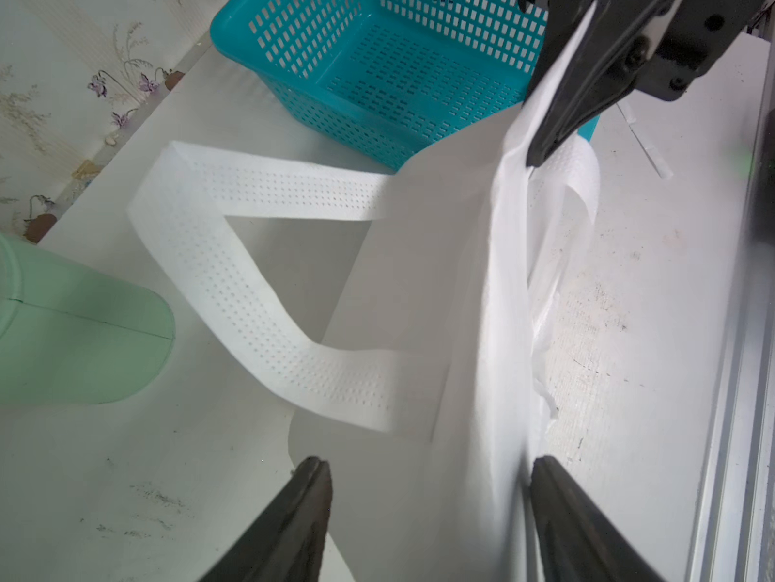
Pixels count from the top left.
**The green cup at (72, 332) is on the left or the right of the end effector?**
Left

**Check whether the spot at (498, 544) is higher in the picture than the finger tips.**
No

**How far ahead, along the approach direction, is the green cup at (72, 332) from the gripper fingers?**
126 mm

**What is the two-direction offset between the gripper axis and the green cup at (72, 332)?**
Left: 249 mm; down: 40 mm

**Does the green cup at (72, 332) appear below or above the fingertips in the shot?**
Above

